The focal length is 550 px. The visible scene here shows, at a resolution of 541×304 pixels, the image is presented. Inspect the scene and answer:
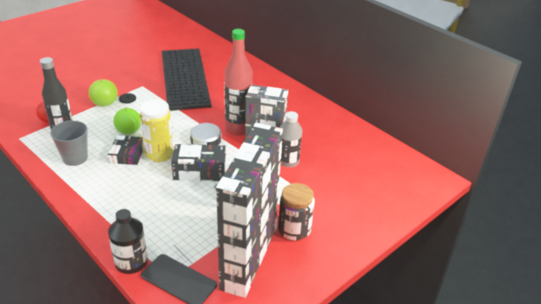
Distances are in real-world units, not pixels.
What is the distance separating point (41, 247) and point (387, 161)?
4.549ft

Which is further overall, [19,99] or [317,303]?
[19,99]

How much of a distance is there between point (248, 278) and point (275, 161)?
242mm

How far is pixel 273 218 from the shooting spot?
4.028 feet

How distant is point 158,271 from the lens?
116.2 cm

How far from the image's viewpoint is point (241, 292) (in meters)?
1.120

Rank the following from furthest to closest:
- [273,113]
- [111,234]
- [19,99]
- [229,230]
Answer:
[19,99] → [273,113] → [111,234] → [229,230]

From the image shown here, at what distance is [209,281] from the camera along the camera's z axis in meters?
1.145

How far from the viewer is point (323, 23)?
160.9cm

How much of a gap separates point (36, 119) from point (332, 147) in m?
0.845

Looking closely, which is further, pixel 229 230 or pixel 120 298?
pixel 120 298

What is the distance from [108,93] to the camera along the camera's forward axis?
160.3 centimetres

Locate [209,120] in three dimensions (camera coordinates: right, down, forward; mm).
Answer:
(-177, -92, 1612)

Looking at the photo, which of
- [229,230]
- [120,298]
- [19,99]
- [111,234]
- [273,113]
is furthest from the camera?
[120,298]

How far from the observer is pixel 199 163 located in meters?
1.365

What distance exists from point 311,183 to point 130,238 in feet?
1.636

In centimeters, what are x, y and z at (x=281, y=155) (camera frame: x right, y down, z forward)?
(3.0, 1.0, 144.2)

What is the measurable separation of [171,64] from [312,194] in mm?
841

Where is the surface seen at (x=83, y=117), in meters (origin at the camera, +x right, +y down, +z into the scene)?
(-0.539, -0.099, 1.598)

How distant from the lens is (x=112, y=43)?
195.9 cm

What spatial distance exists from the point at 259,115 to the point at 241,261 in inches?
19.54

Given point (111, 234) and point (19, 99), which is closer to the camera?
point (111, 234)

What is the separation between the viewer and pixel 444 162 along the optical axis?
58.08 inches
